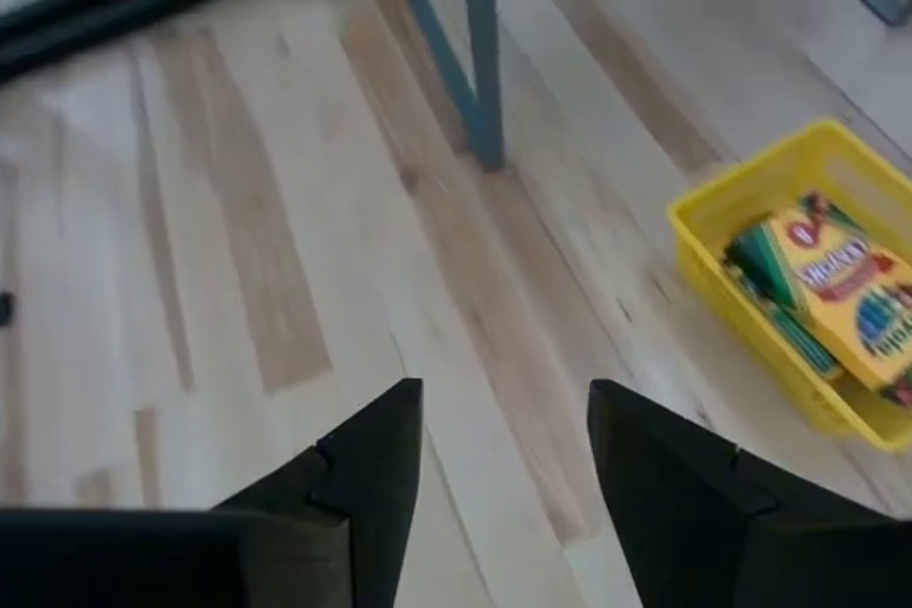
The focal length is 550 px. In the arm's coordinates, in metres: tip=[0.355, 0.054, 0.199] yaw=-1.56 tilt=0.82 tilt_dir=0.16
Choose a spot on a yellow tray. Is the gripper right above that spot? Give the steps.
Yellow tray: at (819, 161)
Where the gripper would land: (533, 509)
Gap right in the picture ≈ 0.176 m
Gap up in the picture ≈ 0.184 m
Picture right, in the arm's axes = (cos(yaw), sin(yaw)) = (cos(-1.56), sin(-1.56)) = (0.011, -1.000)
Picture up, in the arm's axes = (-sin(yaw), cos(yaw)) = (1.000, 0.011)
Move = gap right × picture right + gap up × picture up = 0.176 × (0.011, -1.000) + 0.184 × (1.000, 0.011) = (0.186, -0.174) m
Target = tip + move = (0.355, 0.054) + (0.186, -0.174) = (0.541, -0.120) m
Length of the move = √(0.186² + (-0.174)²) = 0.255 m
Lined up (within 0.02 m)? 0.255 ≥ 0.02, so no
